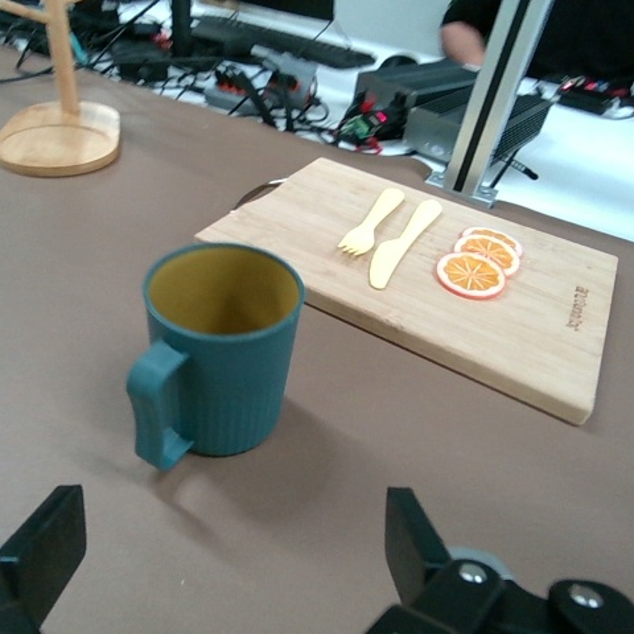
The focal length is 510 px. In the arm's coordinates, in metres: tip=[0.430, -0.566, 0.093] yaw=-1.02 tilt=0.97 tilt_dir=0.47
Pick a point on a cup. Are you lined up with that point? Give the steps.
Cup: at (223, 303)
Going straight down, the gripper lands at: (224, 630)
Error right in the image ≈ -0.010 m
Error up in the image ≈ 0.163 m
Image right, in the arm's axes = (cos(yaw), sin(yaw)) = (cos(-1.02), sin(-1.02)) = (0.523, -0.852)
Image up, in the arm's axes = (-sin(yaw), cos(yaw)) = (0.852, 0.523)
Move = error right × image right + error up × image up = -0.010 × (0.523, -0.852) + 0.163 × (0.852, 0.523) = (0.134, 0.094) m
Target = tip + move = (0.430, -0.566) + (0.134, 0.094) = (0.564, -0.472) m
Distance to move = √(0.134² + 0.094²) = 0.164 m
Lined up (within 0.02 m)? 0.164 ≥ 0.02, so no
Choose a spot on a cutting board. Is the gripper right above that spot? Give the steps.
Cutting board: at (528, 342)
Going straight down, the gripper lands at: (224, 630)
Error right in the image ≈ 0.215 m
Error up in the image ≈ 0.192 m
Image right, in the arm's axes = (cos(yaw), sin(yaw)) = (cos(-1.02), sin(-1.02)) = (0.523, -0.852)
Image up, in the arm's axes = (-sin(yaw), cos(yaw)) = (0.852, 0.523)
Move = error right × image right + error up × image up = 0.215 × (0.523, -0.852) + 0.192 × (0.852, 0.523) = (0.276, -0.083) m
Target = tip + move = (0.430, -0.566) + (0.276, -0.083) = (0.706, -0.649) m
Distance to move = √(0.276² + (-0.083)²) = 0.288 m
Lined up (within 0.02 m)? 0.288 ≥ 0.02, so no
